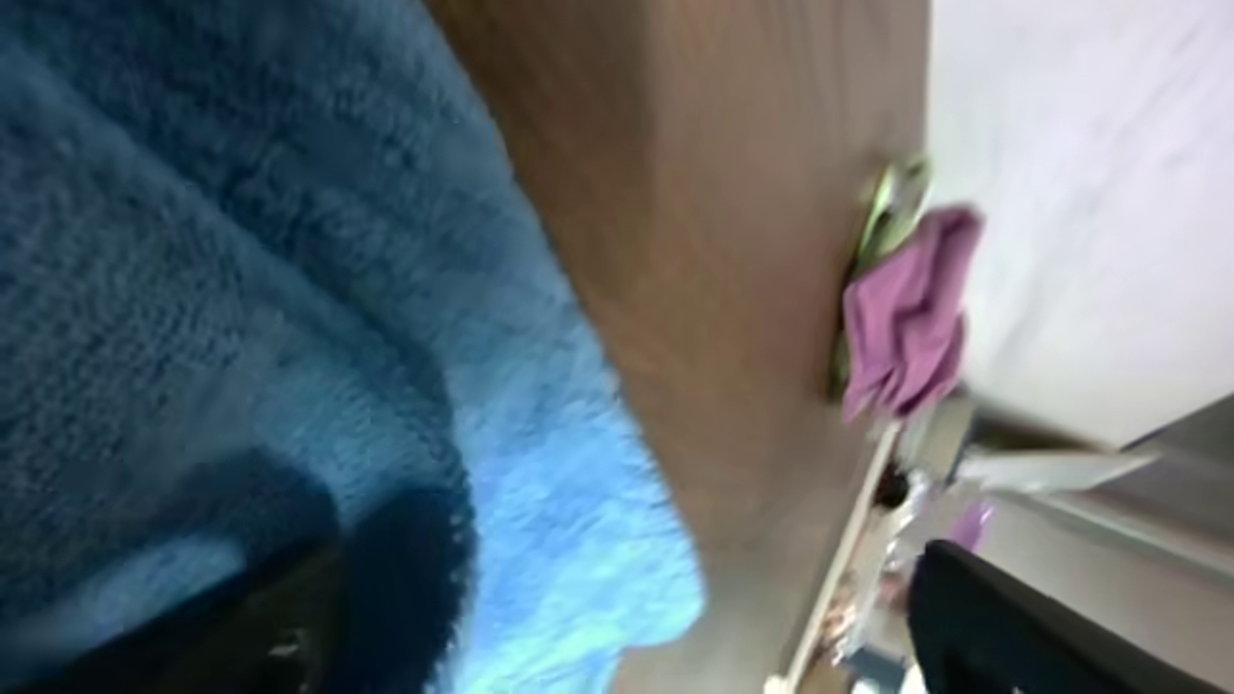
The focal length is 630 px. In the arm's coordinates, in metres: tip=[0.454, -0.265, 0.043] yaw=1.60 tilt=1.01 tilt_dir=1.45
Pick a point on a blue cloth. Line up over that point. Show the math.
Blue cloth: at (305, 367)
Going straight down, the gripper lands at: (472, 492)
Error right in the image ≈ -0.016 m
Error up in the image ≈ 0.032 m
Image right, in the arm's axes = (cos(yaw), sin(yaw)) = (cos(1.60), sin(1.60)) = (-0.029, 1.000)
Image up, in the arm's axes = (-sin(yaw), cos(yaw)) = (-1.000, -0.029)
Move = error right × image right + error up × image up = -0.016 × (-0.029, 1.000) + 0.032 × (-1.000, -0.029) = (-0.032, -0.017) m
New position = tip + move = (0.454, -0.265) + (-0.032, -0.017) = (0.422, -0.282) m
Distance to move = √((-0.032)² + (-0.017)²) = 0.036 m
Lined up to begin with (within 0.02 m)? 0.036 ≥ 0.02, so no
